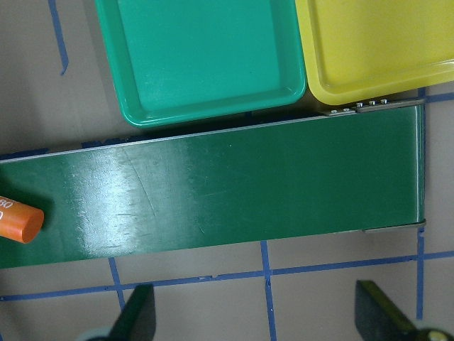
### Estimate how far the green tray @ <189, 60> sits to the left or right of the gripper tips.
left by 65 millimetres

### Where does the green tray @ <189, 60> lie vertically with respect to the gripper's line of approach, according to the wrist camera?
up by 174 millimetres

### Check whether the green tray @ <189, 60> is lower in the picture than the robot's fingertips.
no

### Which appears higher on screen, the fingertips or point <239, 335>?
the fingertips

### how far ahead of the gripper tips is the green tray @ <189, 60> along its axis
approximately 308 millimetres

